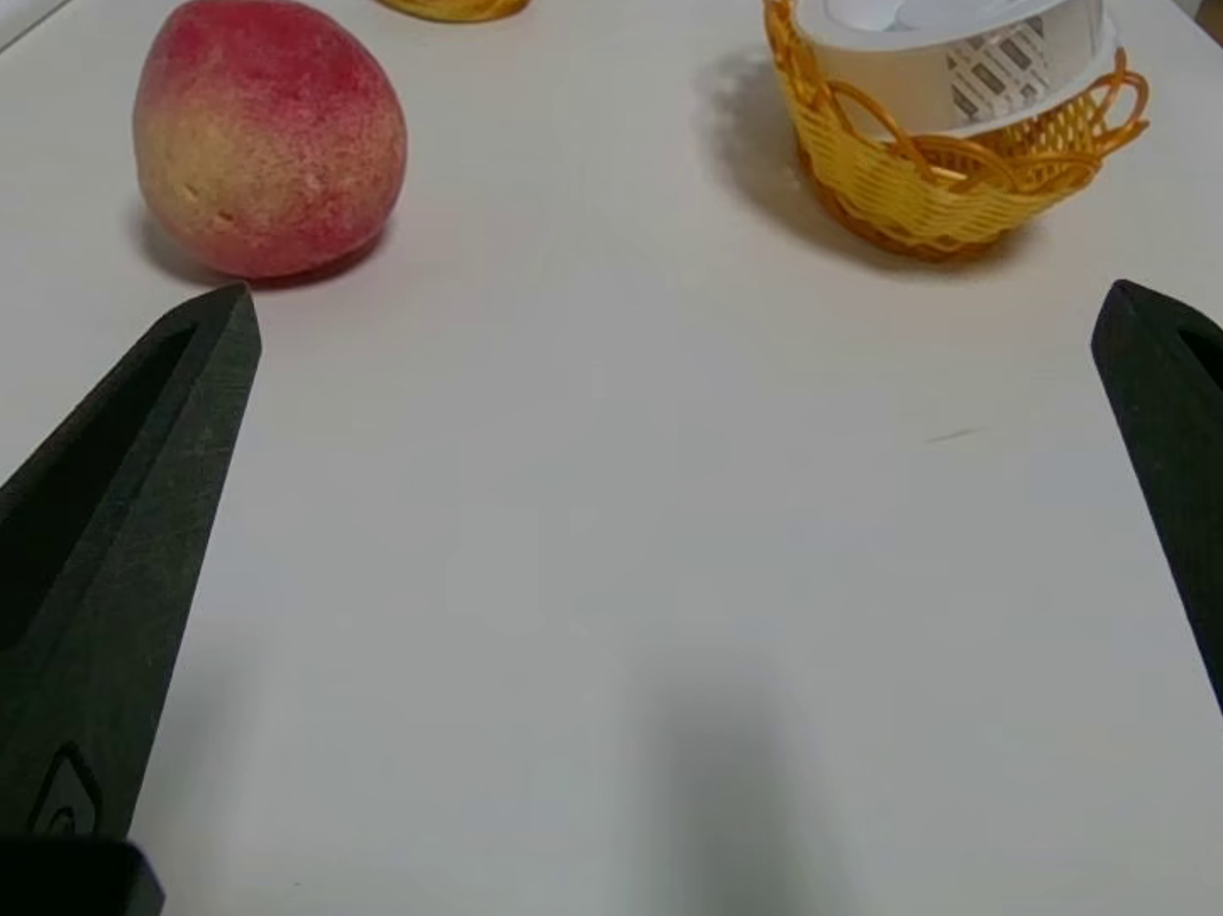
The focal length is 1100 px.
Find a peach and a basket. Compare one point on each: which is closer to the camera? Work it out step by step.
Peach: at (265, 105), depth ≈ 28.1 cm
Basket: at (934, 193), depth ≈ 33.0 cm
Comparison: 28.1 < 33.0
Closer: peach
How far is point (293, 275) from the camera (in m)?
0.327
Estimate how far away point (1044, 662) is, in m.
0.237
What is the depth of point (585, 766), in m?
0.210
